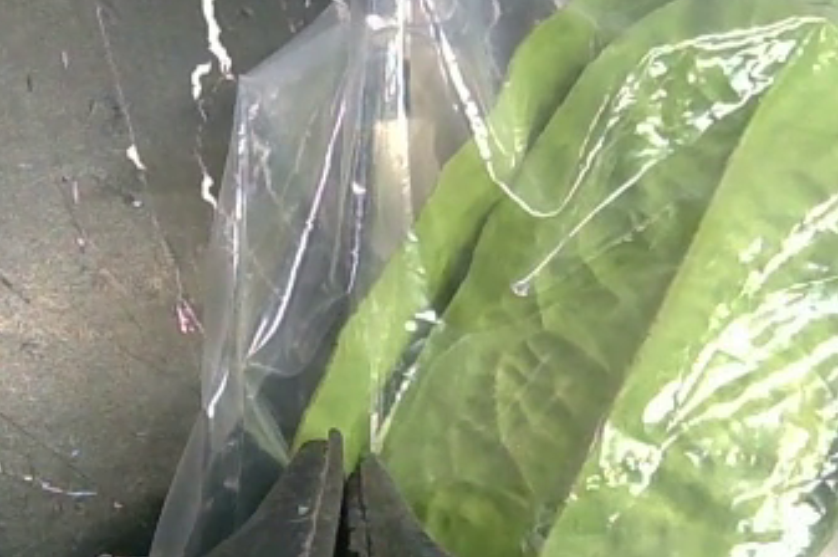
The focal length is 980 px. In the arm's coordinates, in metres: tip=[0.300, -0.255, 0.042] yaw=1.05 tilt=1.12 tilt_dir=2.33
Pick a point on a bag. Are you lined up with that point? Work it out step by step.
Bag: pixel (714, 254)
Spot straight below the gripper: (261, 478)
Offset right in the picture ≈ 0.043 m
Offset up in the picture ≈ 0.032 m
Picture right, in the arm's axes = (cos(yaw), sin(yaw)) = (cos(1.05), sin(1.05)) = (0.498, 0.867)
Picture up, in the arm's axes = (-sin(yaw), cos(yaw)) = (-0.867, 0.498)
Move = offset right × picture right + offset up × picture up = 0.043 × (0.498, 0.867) + 0.032 × (-0.867, 0.498) = (-0.006, 0.053) m
Target = tip + move = (0.300, -0.255) + (-0.006, 0.053) = (0.294, -0.202) m
Distance to move = √((-0.006)² + 0.053²) = 0.053 m
Lined up (within 0.02 m)? 0.053 ≥ 0.02, so no
